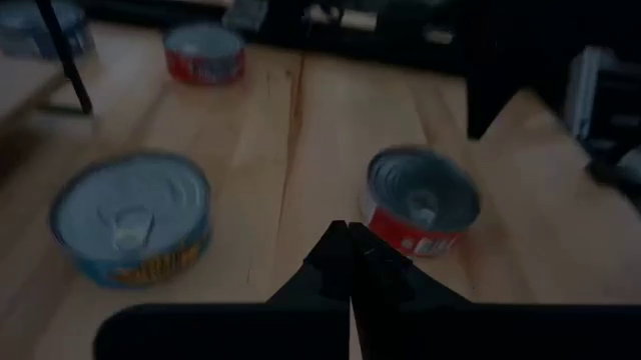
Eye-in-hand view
* **spatial distance the blue-and-yellow tin @ (132,217) to the red-sided tin @ (423,199):** 18.5 cm
* **spatial distance the point at (255,199) to the point at (345,95):** 18.7 cm
* **spatial distance the point at (285,251) to the point at (310,244):** 1.9 cm
* **spatial distance the point at (44,314) to the point at (590,61):** 57.2 cm
* **viewer distance to the blue-and-yellow tin @ (132,217):** 18.6 cm
